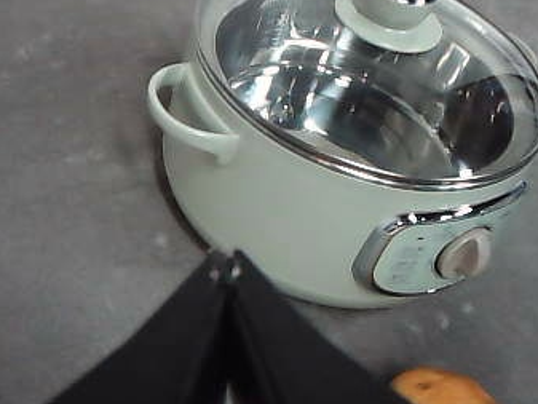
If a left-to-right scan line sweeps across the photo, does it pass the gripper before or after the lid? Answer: before
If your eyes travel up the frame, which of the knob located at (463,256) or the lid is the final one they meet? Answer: the lid
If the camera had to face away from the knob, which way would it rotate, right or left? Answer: left
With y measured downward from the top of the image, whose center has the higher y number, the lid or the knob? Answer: the knob
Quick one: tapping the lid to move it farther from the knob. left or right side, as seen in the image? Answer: right
